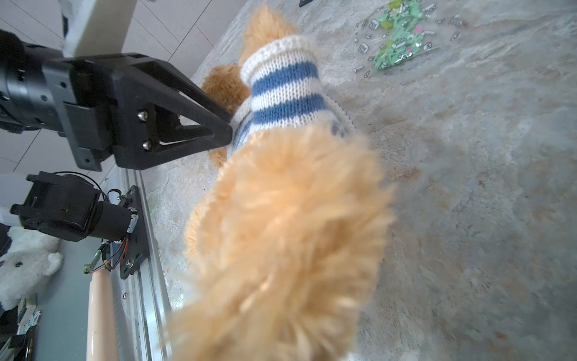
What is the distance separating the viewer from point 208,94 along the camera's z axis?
7.63 inches

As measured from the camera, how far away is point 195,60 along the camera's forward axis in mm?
581

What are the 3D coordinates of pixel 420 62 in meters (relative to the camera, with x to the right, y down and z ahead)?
(0.150, -0.130, 0.213)

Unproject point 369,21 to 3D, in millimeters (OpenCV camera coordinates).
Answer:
(121, -213, 267)

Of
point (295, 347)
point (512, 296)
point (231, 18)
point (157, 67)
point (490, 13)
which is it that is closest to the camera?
point (295, 347)

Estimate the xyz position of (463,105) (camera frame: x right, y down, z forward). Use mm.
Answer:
(164, -74, 179)

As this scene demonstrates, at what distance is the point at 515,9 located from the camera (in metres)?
0.184

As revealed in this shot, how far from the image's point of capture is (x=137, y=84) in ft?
0.425

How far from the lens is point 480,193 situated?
154mm

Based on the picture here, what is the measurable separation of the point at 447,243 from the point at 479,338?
0.188 feet

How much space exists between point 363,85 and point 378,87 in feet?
0.060

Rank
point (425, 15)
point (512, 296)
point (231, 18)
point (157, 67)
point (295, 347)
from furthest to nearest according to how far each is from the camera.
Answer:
point (231, 18) > point (425, 15) > point (157, 67) > point (512, 296) > point (295, 347)

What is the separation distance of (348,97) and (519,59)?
0.138 m

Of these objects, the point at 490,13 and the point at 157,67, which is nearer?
the point at 157,67

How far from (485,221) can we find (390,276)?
76 millimetres

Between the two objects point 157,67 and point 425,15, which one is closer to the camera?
point 157,67

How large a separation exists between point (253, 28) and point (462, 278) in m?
0.213

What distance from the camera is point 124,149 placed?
0.489ft

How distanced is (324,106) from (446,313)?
0.158 metres

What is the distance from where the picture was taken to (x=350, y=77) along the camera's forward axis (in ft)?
0.838

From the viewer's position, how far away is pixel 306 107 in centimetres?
10.4

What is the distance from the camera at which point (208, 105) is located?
17.9 cm

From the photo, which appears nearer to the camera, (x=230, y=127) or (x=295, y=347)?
(x=295, y=347)
